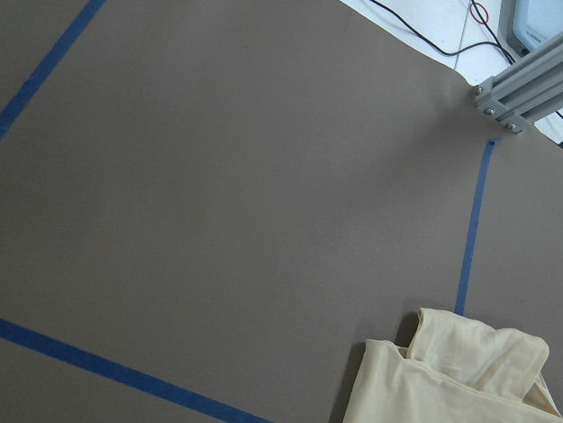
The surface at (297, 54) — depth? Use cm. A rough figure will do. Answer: About 39 centimeters.
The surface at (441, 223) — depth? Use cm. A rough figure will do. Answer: About 40 centimeters.
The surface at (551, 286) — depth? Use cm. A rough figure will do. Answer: About 44 centimeters.
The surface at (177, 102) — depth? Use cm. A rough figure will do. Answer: About 34 centimeters.
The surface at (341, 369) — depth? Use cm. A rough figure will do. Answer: About 33 centimeters.
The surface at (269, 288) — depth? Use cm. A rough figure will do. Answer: About 32 centimeters.
